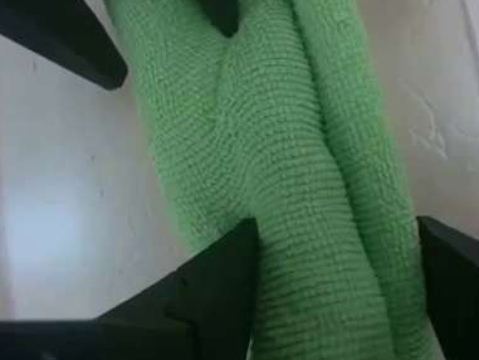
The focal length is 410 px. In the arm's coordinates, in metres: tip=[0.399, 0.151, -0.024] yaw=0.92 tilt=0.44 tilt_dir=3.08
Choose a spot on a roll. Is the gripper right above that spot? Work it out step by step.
Roll: pixel (286, 174)
Where the gripper would land: (338, 232)
Gap right in the image ≈ -0.009 m
Gap up in the image ≈ 0.016 m
Image right, in the arm's axes = (cos(yaw), sin(yaw)) = (cos(0.92), sin(0.92)) = (0.606, 0.796)
Image up, in the arm's axes = (-sin(yaw), cos(yaw)) = (-0.796, 0.606)
Move = gap right × image right + gap up × image up = -0.009 × (0.606, 0.796) + 0.016 × (-0.796, 0.606) = (-0.018, 0.003) m
Goal = tip + move = (0.399, 0.151) + (-0.018, 0.003) = (0.381, 0.154) m
Length of the move = √((-0.018)² + 0.003²) = 0.018 m
Lined up (within 0.02 m)? 0.018 < 0.02, so yes
